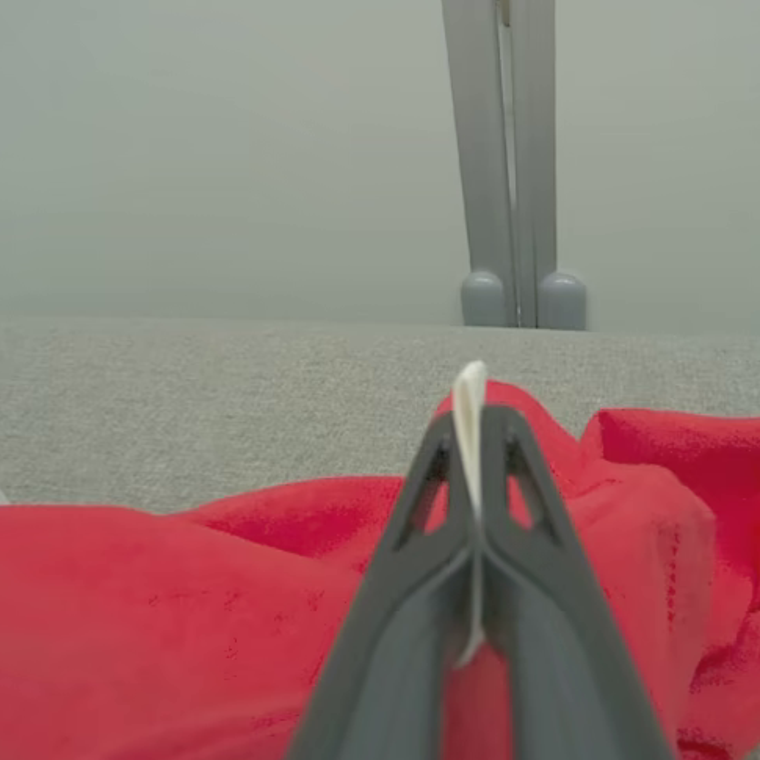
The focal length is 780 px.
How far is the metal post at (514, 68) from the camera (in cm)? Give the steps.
Real span ~ 7.7 cm
Opposite edges: (449, 73), (556, 65)
Span in pixels = sqrt((556 - 449)**2 + (73 - 65)**2) = 107 px
Distance from the camera = focal length * real span / span in pixels = 780 * 7.7 / 107 = 56.1 cm
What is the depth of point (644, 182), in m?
0.578
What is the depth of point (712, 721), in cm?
17.8
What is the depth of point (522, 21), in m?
0.532
